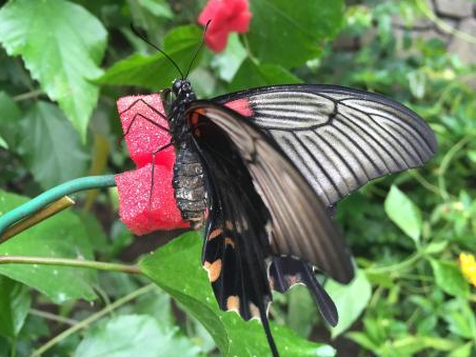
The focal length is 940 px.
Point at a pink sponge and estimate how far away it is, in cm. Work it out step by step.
Position in the image: (139, 182)
Edges: (141, 96), (152, 231)
Span in pixels = √((152 - 141)² + (231 - 96)²) = 135 px
Real span ≈ 3.7 cm
Distance = focal length × real span / span in pixels = 940 × 3.7 / 135 = 25.8 cm
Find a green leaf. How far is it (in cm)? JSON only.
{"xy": [225, 323], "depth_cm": 30.1}
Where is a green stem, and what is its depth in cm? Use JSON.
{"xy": [64, 262], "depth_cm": 26.6}
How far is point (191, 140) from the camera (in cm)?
26.7
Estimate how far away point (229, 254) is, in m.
0.28
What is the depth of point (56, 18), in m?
0.38
